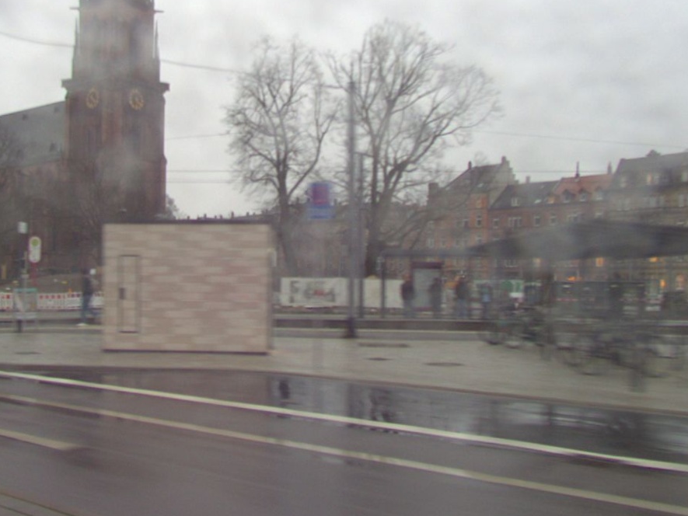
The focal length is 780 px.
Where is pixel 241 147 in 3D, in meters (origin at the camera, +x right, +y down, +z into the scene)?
(-7.62, -7.98, 57.04)

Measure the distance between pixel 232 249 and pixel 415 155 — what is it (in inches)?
1581

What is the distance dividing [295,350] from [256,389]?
9.05 ft

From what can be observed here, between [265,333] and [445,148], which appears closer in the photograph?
[265,333]

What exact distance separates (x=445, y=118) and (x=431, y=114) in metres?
2.76

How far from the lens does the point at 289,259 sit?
1338 cm

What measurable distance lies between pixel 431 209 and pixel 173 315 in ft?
148

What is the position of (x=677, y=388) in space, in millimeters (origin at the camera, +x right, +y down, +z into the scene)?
(5086, 1985, 13015)

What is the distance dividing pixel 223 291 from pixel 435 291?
17.7 metres

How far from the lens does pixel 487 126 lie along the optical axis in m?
57.5

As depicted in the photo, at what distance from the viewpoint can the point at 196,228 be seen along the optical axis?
16.6m

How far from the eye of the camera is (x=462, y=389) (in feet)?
38.7

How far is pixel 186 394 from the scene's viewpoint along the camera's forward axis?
1646cm

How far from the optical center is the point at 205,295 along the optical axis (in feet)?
54.5

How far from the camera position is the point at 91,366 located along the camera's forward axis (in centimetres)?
1359

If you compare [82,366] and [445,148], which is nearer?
[82,366]

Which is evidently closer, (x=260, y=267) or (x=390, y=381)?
(x=390, y=381)

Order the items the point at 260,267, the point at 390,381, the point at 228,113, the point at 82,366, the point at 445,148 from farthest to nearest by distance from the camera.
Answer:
the point at 228,113
the point at 445,148
the point at 260,267
the point at 82,366
the point at 390,381

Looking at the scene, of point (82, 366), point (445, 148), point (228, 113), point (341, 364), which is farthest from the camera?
point (228, 113)

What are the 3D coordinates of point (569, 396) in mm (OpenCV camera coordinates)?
(3028, 1844, 11235)

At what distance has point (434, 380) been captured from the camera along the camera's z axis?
13149mm

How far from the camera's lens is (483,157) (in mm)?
59766

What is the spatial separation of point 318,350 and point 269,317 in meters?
2.73
